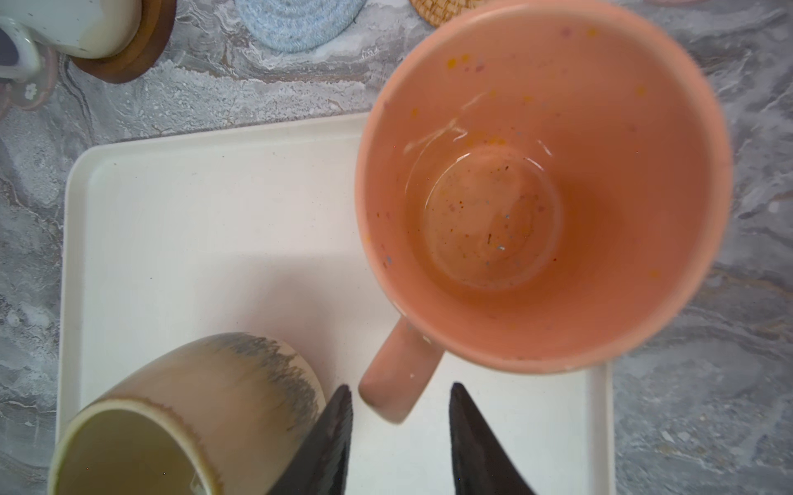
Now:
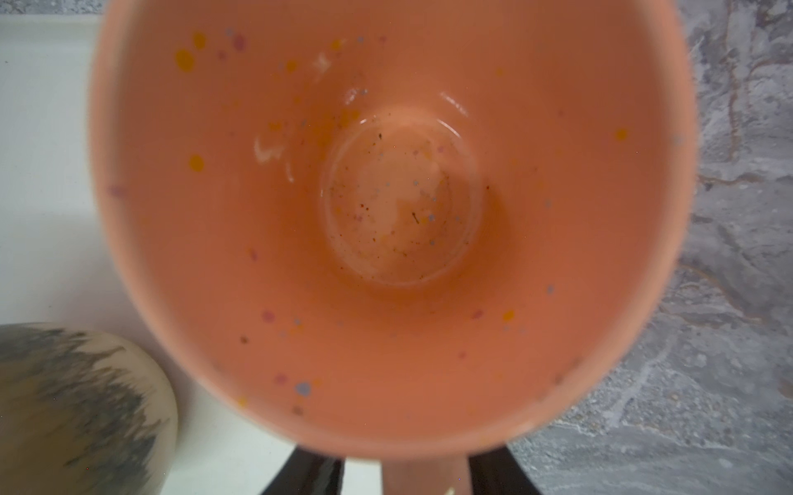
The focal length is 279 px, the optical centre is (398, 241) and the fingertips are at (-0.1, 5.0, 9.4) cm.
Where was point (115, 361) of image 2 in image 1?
[297, 363]
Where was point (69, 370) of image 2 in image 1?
[278, 366]
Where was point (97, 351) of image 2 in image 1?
[288, 354]
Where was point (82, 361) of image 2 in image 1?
[283, 359]
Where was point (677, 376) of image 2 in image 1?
out of view
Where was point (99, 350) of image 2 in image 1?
[288, 354]
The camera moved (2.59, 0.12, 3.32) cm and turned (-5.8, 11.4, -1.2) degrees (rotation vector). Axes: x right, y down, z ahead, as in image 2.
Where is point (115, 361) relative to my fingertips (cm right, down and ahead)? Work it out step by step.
Same point in image 1: (297, 363)
Lens distortion: small
Without the rotation = (297, 363) rotated by (5.8, -11.4, 1.2) degrees = (232, 338)
Disparity in x = 232 - 115 = 117 px
Pixels from centre = 232 - 398 = -166 px
Depth = (focal length · move right - pixels from centre · move ahead) / disparity = (279 · 2.59 - (-166) · 3.32) / 117 = (722.61 - (-551.12)) / 117 = 1273.73 / 117 = 10.9 cm
Right of the camera ≈ -11.1 cm
Down from the camera ≈ 4.4 cm
Offset = (right, down, depth) - fingertips = (-11.1, 4.4, 10.9) - (-0.1, 5.0, 9.4) = (-11.0, -0.6, 1.5) cm
Between the fingers? no
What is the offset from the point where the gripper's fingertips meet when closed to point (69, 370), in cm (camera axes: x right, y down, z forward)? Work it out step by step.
Same point in image 1: (278, 366)
Lens distortion: small
Without the rotation = (278, 366) rotated by (5.8, -11.4, 1.2) degrees = (209, 342)
Disparity in x = 209 - 69 = 140 px
Pixels from centre = 209 - 398 = -189 px
Depth = (focal length · move right - pixels from centre · move ahead) / disparity = (279 · 2.59 - (-189) · 3.32) / 140 = (722.61 - (-627.48)) / 140 = 1350.09 / 140 = 9.6 cm
Right of the camera ≈ -11.4 cm
Down from the camera ≈ 4.2 cm
Offset = (right, down, depth) - fingertips = (-11.4, 4.2, 9.6) - (-0.1, 5.0, 9.4) = (-11.3, -0.8, 0.2) cm
Between the fingers? no
